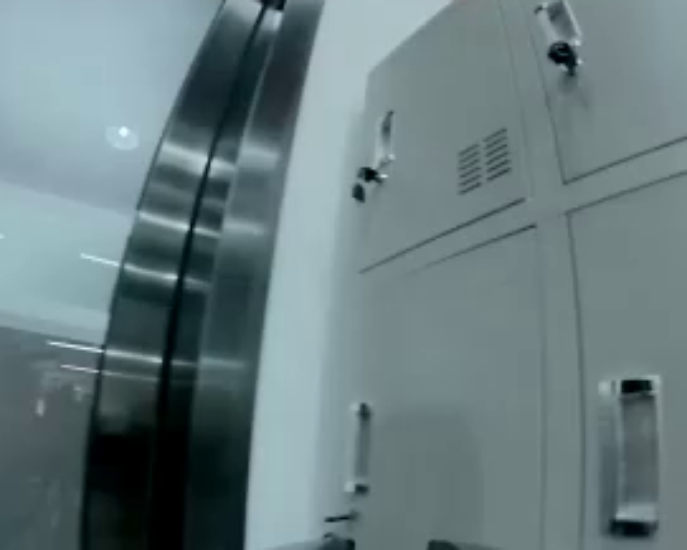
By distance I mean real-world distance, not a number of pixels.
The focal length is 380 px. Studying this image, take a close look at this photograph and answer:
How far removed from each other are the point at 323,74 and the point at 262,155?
28.9cm

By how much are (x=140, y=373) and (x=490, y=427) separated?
41.6cm

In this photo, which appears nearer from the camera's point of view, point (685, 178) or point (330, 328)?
point (685, 178)

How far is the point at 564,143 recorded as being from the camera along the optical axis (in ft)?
1.046

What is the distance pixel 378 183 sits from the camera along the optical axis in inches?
21.93

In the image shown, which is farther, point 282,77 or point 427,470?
point 282,77

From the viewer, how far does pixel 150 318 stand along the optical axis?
0.480 meters

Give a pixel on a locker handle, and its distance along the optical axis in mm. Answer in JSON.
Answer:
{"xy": [635, 457], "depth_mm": 189}

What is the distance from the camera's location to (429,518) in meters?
0.301

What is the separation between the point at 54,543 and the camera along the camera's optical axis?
380mm

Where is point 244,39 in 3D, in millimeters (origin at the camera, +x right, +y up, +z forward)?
(-184, 433, 667)

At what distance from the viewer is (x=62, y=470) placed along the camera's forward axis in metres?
0.424

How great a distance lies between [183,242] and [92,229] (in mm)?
202

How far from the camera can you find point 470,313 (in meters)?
0.347

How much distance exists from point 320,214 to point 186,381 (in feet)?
1.068

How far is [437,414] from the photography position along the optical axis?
338 mm

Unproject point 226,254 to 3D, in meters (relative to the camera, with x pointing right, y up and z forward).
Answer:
(-0.148, 0.028, 0.489)
